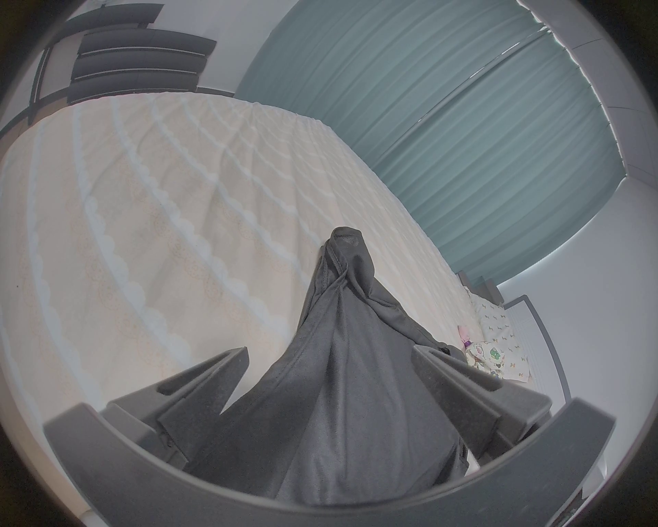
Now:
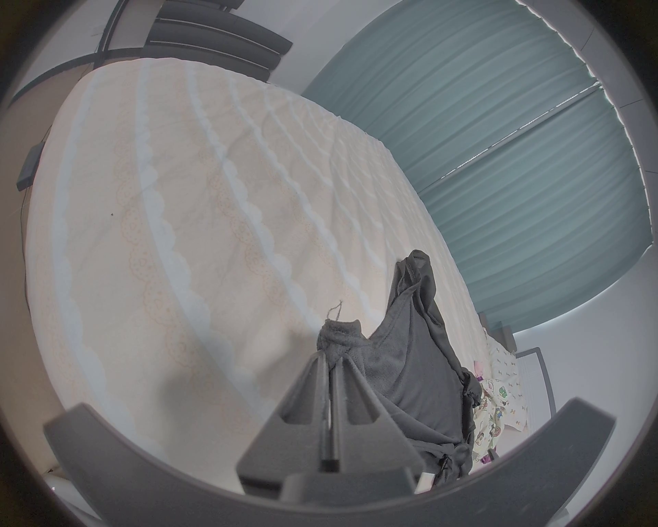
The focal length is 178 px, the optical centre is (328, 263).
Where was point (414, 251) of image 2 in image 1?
[337, 229]
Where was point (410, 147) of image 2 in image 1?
[354, 120]
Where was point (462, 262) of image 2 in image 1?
[430, 226]
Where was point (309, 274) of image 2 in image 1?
[169, 295]
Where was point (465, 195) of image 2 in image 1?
[420, 158]
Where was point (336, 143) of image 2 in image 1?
[243, 131]
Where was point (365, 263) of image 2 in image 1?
[260, 261]
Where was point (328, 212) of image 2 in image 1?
[204, 214]
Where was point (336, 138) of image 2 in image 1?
[245, 125]
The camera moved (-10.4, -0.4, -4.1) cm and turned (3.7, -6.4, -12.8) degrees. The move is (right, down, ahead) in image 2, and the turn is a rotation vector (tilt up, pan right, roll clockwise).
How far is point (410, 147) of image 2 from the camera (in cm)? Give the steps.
Same point in image 1: (354, 120)
Lens distortion: too large to triangulate
Estimated depth ~ 125.6 cm
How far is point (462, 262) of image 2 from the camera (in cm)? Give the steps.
Same point in image 1: (430, 226)
Lens distortion: too large to triangulate
Estimated depth ~ 134.1 cm
